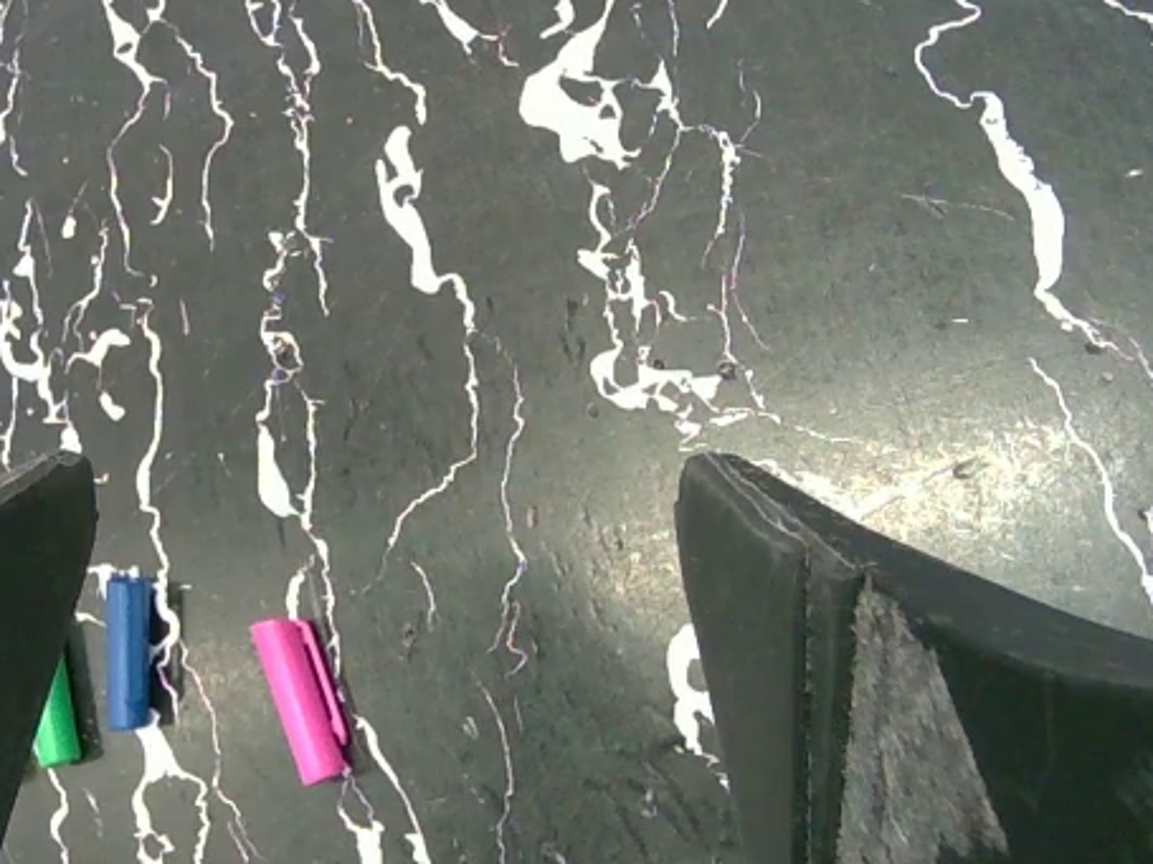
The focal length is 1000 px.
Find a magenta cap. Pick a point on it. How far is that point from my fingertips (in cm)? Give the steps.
Where the fingertips would meet: pixel (383, 471), depth ≈ 14.9 cm
Magenta cap: pixel (300, 700), depth ≈ 24.7 cm
Ahead = object depth − fingertip depth = 24.7 − 14.9 = 9.8 cm
Right of the fingertips ≈ -2.6 cm
Down from the fingertips ≈ 6.8 cm
Straight-line distance = √(ahead² + right² + down²) = √(9.8² + (-2.6)² + 6.8²) = 12.2 cm
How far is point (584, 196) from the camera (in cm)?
26.0
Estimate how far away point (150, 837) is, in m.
0.265
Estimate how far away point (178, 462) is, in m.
0.291
